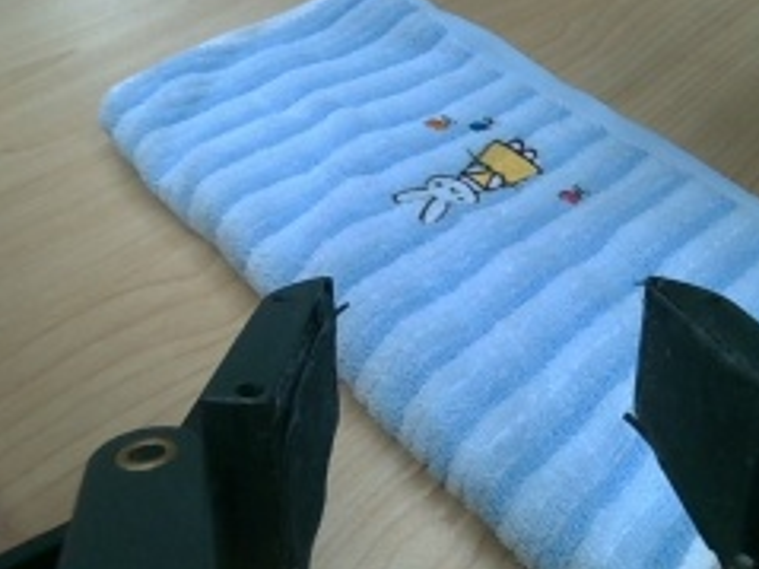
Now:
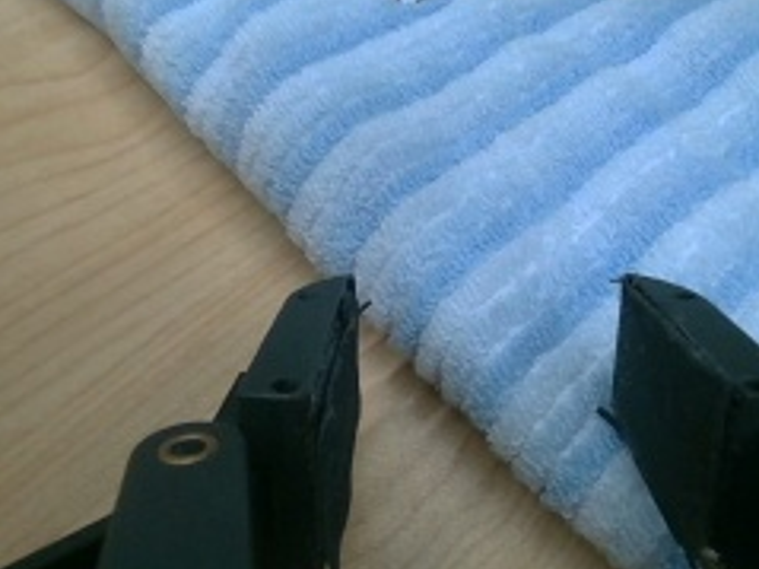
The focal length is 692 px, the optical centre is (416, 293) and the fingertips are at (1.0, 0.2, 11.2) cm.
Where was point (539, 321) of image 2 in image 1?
[526, 454]
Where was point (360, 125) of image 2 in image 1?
[403, 320]
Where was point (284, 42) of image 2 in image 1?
[347, 262]
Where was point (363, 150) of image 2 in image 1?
[405, 339]
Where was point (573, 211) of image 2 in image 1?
[548, 375]
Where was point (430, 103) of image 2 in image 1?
[448, 299]
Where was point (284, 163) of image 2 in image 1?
[351, 348]
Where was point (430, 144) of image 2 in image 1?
[450, 331]
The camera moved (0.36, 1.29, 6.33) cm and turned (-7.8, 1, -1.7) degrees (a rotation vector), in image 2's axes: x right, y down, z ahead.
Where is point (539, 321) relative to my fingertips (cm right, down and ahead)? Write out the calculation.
In image 1: (526, 454)
Lens distortion: small
Corrected for the turn = (526, 454) rotated by (7.8, -1, 1.7) degrees = (508, 360)
Disparity in y = 360 - 321 = 39 px
Pixels from centre = 360 - 293 = 67 px
Depth = (focal length · move down - pixels from centre · move ahead) / disparity = (692 · 1.29 - 67 · 6.33) / 39 = (892.68 - 424.11) / 39 = 468.57 / 39 = 12.0 cm
Right of the camera = (x - centre x) · depth / focal length = (539 - 416) · 12.0 / 692 = 2.1 cm
Down from the camera = (y - centre y) · depth / focal length = (321 - 293) · 12.0 / 692 = 0.5 cm
Offset = (right, down, depth) - fingertips = (2.1, 0.5, 12.0) - (1.0, 0.2, 11.2) = (1.1, 0.3, 0.8) cm
Between the fingers? maybe
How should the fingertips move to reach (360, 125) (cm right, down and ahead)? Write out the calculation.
In image 1: (403, 320)
Lens distortion: small
Corrected for the turn = (403, 320) rotated by (7.8, -1, 1.7) degrees = (391, 225)
Disparity in y = 225 - 125 = 100 px
Pixels from centre = 225 - 293 = -68 px
Depth = (focal length · move down - pixels from centre · move ahead) / disparity = (692 · 1.29 - (-68) · 6.33) / 100 = (892.68 - (-430.44)) / 100 = 1323.12 / 100 = 13.2 cm
Right of the camera = (x - centre x) · depth / focal length = (360 - 416) · 13.2 / 692 = -1.1 cm
Down from the camera = (y - centre y) · depth / focal length = (125 - 293) · 13.2 / 692 = -3.2 cm
Offset = (right, down, depth) - fingertips = (-1.1, -3.2, 13.2) - (1.0, 0.2, 11.2) = (-2.1, -3.4, 2.0) cm
Between the fingers? no
